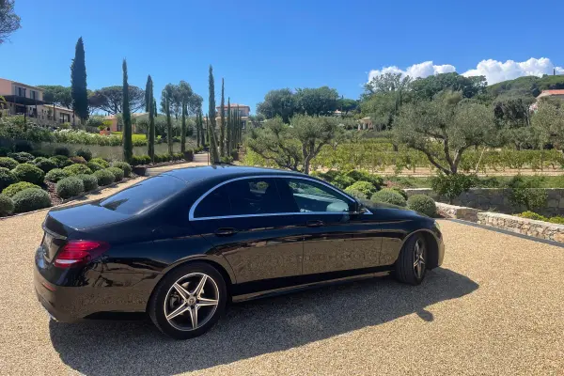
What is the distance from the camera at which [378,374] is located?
9.71 ft

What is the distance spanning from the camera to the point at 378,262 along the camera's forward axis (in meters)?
4.53

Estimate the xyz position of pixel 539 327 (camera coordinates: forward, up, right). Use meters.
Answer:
(3.83, -1.34, 2.48)

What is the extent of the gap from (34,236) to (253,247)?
5.64m

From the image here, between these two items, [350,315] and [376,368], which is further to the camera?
[350,315]

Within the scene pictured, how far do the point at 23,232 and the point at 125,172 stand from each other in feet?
42.6

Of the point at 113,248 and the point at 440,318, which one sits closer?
the point at 113,248

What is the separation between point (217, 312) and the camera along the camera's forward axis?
3.50 m

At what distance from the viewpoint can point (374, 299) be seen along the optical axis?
14.5ft

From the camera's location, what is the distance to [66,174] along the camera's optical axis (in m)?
14.6

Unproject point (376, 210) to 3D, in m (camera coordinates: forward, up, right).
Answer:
(4.59, -0.26, 1.09)

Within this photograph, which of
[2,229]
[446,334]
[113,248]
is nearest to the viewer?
[113,248]

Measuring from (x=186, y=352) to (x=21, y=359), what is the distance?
1.24m

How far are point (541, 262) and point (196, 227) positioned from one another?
18.0 ft

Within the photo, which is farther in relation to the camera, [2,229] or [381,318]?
[2,229]

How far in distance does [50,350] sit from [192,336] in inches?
43.8

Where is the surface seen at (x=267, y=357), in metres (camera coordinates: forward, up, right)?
(3.15, -1.35, -0.12)

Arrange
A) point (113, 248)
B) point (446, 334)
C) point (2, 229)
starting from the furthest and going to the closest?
1. point (2, 229)
2. point (446, 334)
3. point (113, 248)

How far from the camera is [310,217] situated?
402cm

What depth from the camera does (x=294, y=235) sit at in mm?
3861

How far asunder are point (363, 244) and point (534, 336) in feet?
5.75

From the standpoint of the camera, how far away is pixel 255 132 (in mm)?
20453

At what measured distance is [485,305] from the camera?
4336 mm
